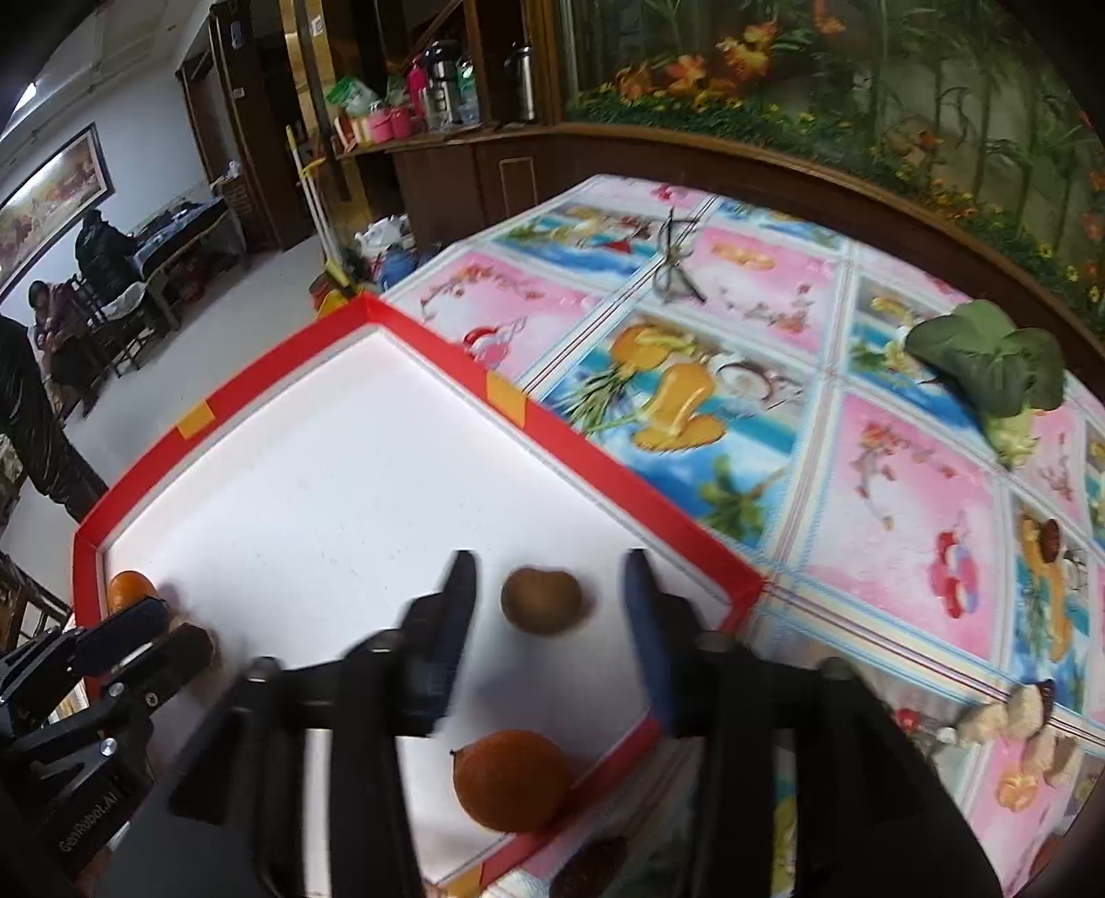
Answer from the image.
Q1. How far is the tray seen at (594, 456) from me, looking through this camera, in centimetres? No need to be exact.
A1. 15 cm

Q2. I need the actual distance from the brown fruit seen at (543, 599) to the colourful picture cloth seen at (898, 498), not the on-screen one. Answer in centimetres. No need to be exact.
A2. 17 cm

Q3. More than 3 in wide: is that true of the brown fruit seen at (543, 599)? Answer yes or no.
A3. No

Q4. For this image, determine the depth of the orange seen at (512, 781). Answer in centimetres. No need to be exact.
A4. 8 cm

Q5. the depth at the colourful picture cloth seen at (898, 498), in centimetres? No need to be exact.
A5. 15 cm

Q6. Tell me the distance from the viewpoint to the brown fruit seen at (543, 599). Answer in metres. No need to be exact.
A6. 0.13 m

